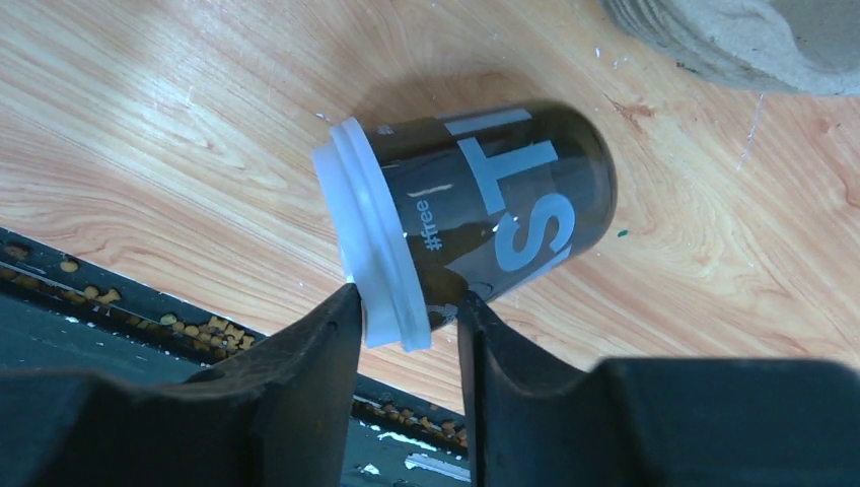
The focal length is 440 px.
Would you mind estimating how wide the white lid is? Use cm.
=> 1.9
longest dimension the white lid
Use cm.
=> 7.1
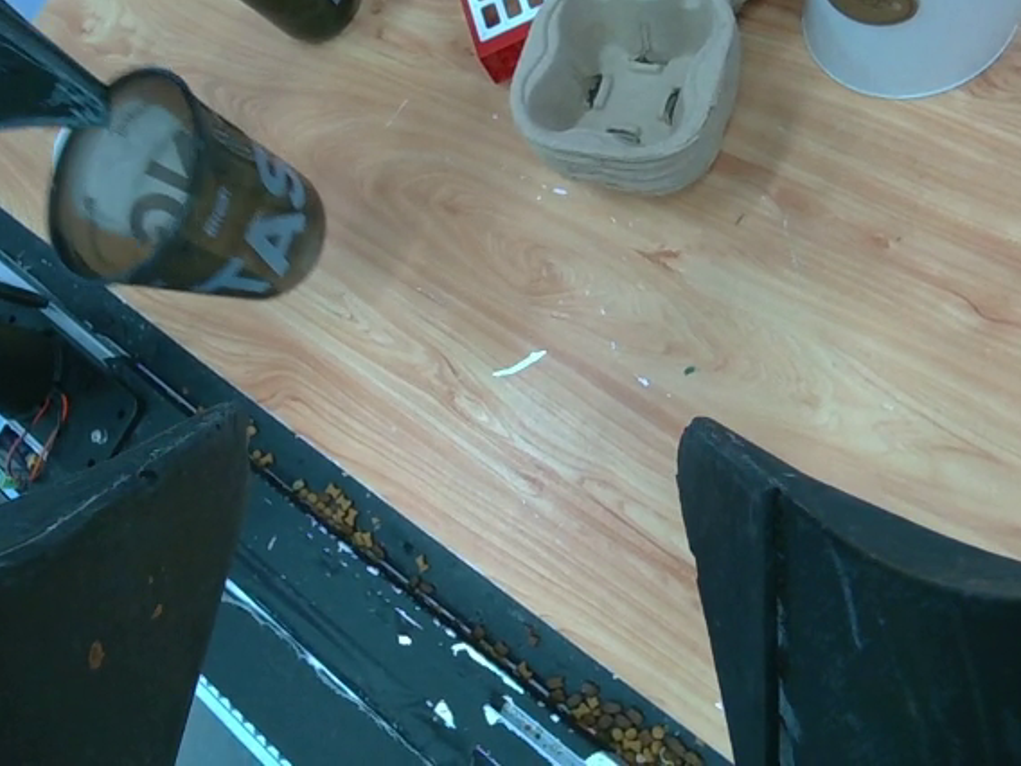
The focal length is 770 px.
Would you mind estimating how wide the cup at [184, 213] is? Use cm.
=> 7.3
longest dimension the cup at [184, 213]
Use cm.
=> 10.2
